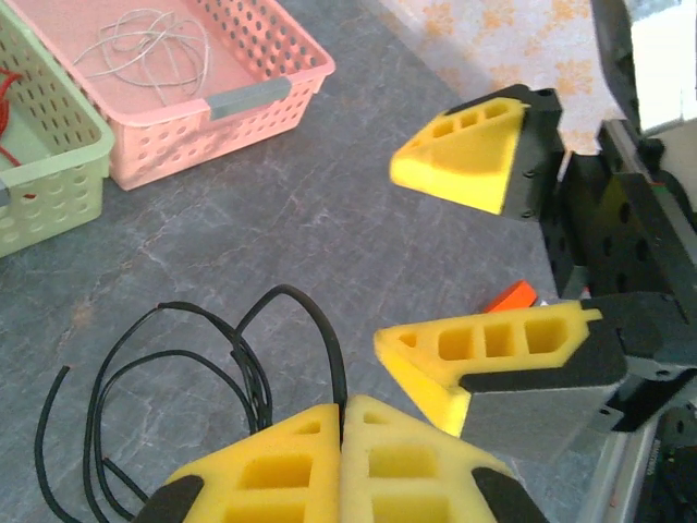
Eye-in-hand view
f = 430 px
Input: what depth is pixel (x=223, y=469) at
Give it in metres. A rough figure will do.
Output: 0.06m.
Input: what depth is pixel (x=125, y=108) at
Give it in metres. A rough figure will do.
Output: 0.37m.
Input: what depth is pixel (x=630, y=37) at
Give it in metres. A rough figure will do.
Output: 0.12m.
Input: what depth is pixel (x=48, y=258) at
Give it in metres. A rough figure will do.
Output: 0.28m.
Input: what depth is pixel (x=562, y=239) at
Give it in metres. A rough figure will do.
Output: 0.19m.
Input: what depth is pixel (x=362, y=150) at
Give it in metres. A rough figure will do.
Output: 0.47m.
